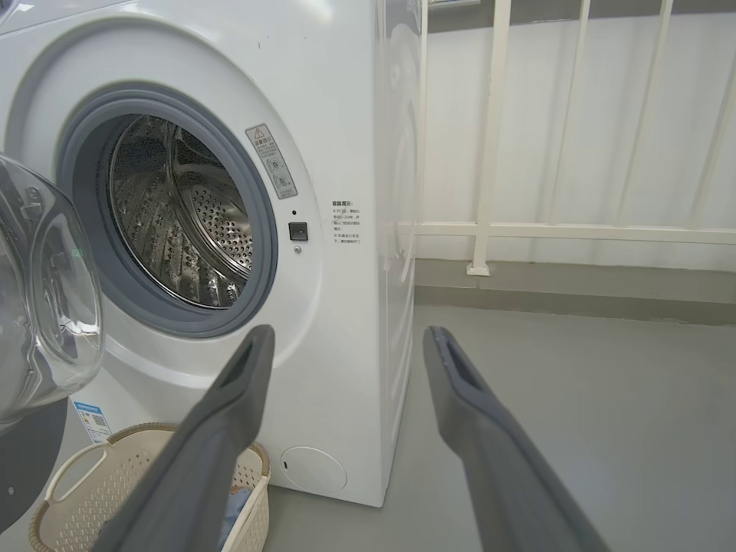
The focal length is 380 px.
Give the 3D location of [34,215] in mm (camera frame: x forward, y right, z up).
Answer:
(313, -302, 55)

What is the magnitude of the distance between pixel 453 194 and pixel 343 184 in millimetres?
860

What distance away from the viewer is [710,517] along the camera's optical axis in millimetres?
565

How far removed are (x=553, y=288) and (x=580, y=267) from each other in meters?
0.202

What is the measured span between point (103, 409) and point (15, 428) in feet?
1.058

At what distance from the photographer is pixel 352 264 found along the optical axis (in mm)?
404

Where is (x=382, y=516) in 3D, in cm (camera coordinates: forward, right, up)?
(57.4, 2.1, -36.3)

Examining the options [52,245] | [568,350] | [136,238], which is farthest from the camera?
[568,350]

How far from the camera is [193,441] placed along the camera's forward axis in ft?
0.206

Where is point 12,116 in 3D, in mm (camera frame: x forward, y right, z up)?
(408, -428, 194)

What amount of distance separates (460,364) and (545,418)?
2.580ft

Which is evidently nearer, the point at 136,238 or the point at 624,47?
the point at 136,238

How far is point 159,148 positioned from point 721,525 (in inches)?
40.81

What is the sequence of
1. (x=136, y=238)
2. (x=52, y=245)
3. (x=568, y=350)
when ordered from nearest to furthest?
1. (x=52, y=245)
2. (x=136, y=238)
3. (x=568, y=350)

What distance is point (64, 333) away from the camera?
0.324 m

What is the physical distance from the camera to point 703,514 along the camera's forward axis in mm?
569

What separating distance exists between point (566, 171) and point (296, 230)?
0.971 metres

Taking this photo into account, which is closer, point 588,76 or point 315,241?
point 315,241

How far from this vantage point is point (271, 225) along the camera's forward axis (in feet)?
1.398

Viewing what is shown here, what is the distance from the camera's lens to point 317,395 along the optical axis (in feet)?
1.608

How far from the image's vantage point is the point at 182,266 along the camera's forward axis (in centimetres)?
60.6

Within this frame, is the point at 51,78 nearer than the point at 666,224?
Yes

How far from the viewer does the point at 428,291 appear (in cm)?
117.3
